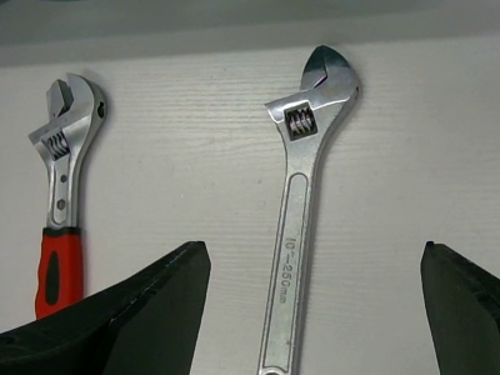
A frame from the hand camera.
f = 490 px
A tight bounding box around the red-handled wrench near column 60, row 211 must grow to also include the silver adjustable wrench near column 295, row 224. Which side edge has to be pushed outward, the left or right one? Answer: right
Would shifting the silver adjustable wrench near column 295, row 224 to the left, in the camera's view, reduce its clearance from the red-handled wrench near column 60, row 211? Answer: yes
